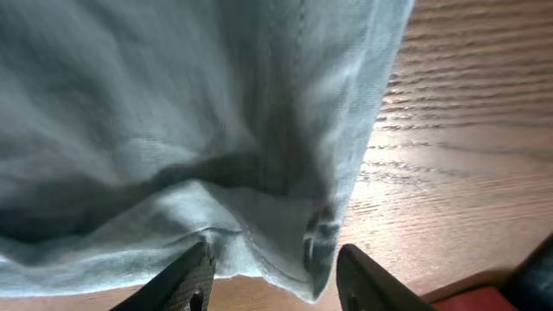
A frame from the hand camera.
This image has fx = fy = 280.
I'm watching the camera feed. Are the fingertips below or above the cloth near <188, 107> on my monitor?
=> Below.
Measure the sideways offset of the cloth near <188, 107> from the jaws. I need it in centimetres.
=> Left: 2 centimetres.
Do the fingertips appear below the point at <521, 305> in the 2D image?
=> No.
